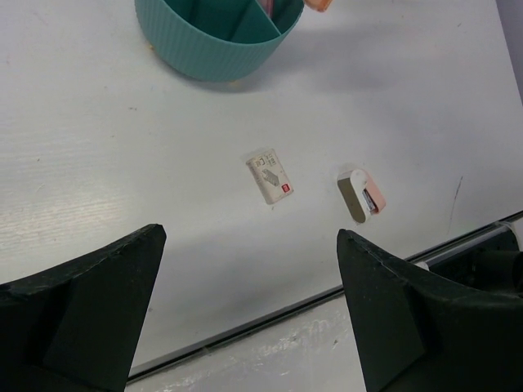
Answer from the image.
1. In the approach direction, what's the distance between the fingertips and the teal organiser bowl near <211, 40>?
To be level with the teal organiser bowl near <211, 40>, the gripper must still advance 17.8 cm.
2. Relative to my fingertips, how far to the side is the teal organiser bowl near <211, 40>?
To line the gripper up with the teal organiser bowl near <211, 40>, it needs to move 3.6 cm left.
